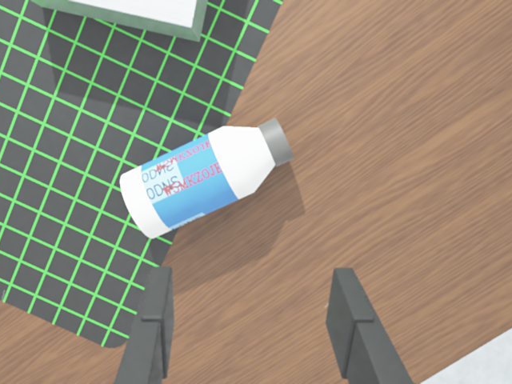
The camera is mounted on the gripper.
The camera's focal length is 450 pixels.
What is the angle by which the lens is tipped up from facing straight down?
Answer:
~9°
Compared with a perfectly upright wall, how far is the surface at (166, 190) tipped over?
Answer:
~82°
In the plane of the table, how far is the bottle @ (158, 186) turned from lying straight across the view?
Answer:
~25°
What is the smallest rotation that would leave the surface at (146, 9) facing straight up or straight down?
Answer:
~0°
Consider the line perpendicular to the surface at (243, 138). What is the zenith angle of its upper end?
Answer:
~47°
